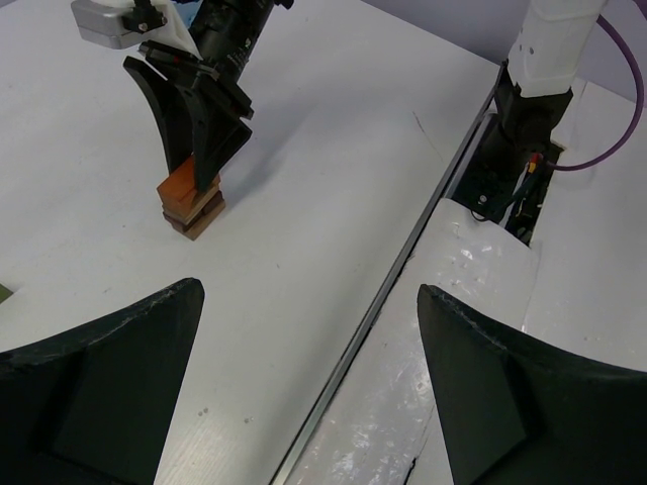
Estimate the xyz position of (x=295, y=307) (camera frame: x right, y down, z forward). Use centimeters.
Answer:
(-3.0, 6.6, 42.5)

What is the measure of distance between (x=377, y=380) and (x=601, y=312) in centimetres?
29.8

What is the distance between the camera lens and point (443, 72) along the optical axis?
25.97 inches

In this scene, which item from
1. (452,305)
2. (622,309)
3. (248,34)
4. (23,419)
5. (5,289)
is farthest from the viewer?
(622,309)

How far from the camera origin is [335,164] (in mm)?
529

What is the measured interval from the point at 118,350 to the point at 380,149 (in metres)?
0.505

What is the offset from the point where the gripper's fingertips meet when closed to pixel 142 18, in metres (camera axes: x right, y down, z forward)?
(-0.120, -0.175, 0.124)

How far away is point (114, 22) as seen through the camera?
10.47 inches

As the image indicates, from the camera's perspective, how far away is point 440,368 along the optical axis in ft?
0.392

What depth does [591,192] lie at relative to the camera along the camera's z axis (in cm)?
56.9

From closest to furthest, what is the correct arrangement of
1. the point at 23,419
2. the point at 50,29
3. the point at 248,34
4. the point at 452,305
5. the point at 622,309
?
1. the point at 23,419
2. the point at 452,305
3. the point at 248,34
4. the point at 622,309
5. the point at 50,29

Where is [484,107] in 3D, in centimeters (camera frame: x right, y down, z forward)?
(25.6, -22.0, 62.7)

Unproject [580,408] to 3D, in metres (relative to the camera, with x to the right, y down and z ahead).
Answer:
(0.036, 0.023, 0.054)

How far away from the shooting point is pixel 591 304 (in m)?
0.479

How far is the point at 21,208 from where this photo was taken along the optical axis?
43.6 cm

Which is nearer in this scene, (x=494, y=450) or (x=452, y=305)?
(x=494, y=450)

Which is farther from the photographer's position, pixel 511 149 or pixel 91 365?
pixel 511 149

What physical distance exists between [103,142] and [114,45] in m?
0.251

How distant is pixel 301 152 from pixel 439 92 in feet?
0.871

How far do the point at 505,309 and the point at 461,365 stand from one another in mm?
398

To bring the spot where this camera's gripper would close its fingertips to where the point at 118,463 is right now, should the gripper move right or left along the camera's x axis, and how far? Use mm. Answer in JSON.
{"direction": "left", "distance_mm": 42}

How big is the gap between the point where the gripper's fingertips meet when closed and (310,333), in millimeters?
274

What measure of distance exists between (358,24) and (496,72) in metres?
0.254

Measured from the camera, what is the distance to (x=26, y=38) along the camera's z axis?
56.2 cm

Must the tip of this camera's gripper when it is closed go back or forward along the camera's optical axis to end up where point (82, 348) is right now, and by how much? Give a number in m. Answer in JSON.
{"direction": "back", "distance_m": 0.068}

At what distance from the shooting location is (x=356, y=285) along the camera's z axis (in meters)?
0.447
